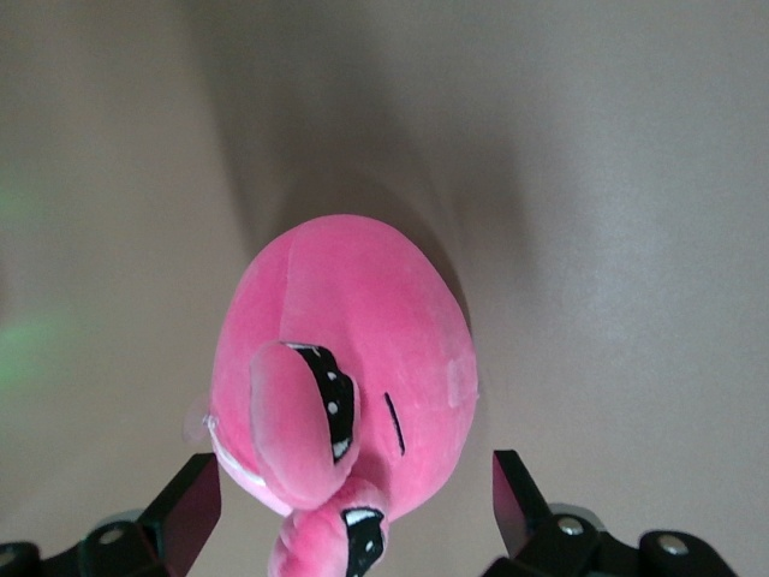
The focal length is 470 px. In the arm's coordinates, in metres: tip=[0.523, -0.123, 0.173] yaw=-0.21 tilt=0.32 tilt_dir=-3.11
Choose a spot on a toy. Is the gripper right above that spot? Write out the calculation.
Toy: at (361, 314)
Where the gripper would land: (403, 392)
Gap right in the image ≈ -0.021 m
Gap up in the image ≈ 0.035 m
Image right, in the arm's axes = (cos(yaw), sin(yaw)) = (cos(-0.21), sin(-0.21)) = (0.978, -0.208)
Image up, in the arm's axes = (-sin(yaw), cos(yaw)) = (0.208, 0.978)
Move = gap right * image right + gap up * image up = -0.021 * (0.978, -0.208) + 0.035 * (0.208, 0.978) = (-0.013, 0.039) m
Target = tip + move = (0.523, -0.123) + (-0.013, 0.039) = (0.510, -0.084) m
Length of the move = sqrt((-0.013)^2 + 0.039^2) = 0.041 m
Lined up (within 0.02 m)? 0.041 >= 0.02, so no
